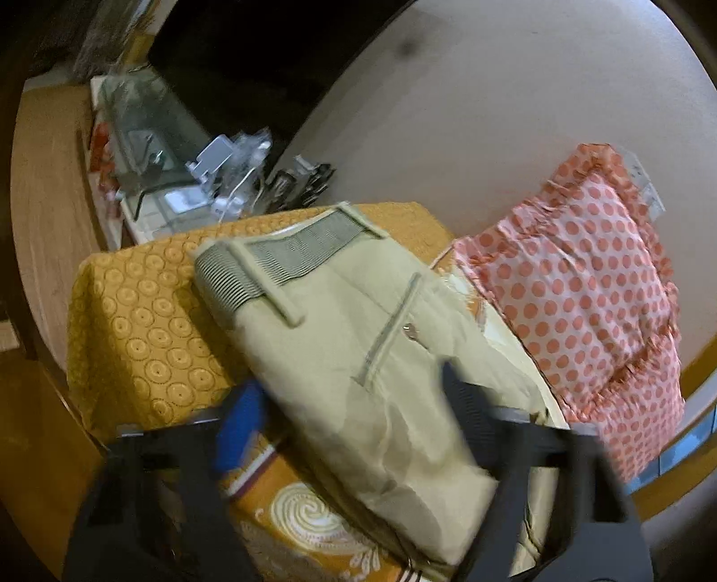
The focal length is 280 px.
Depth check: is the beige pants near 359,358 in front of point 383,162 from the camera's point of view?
Yes
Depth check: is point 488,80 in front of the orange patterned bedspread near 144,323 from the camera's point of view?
No
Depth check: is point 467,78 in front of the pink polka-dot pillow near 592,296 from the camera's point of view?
No
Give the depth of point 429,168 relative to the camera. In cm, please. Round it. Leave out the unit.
56
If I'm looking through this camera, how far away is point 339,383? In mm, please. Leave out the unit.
118
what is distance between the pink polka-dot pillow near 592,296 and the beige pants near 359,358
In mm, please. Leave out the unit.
501
